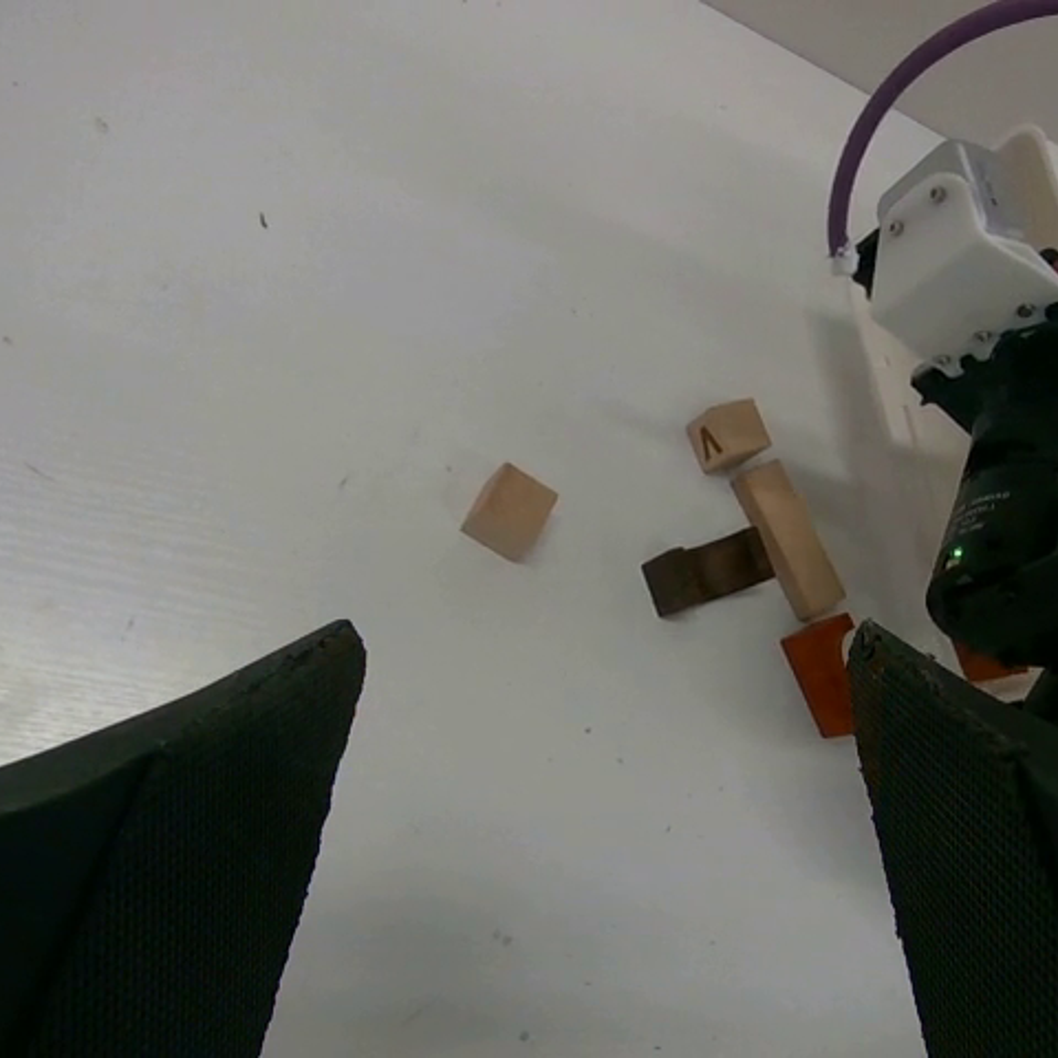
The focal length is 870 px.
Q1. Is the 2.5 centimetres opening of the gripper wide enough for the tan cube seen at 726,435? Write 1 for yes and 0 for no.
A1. 0

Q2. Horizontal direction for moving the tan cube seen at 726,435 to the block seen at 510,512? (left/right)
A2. Left

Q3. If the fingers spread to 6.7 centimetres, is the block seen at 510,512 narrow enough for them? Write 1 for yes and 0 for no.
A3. 1

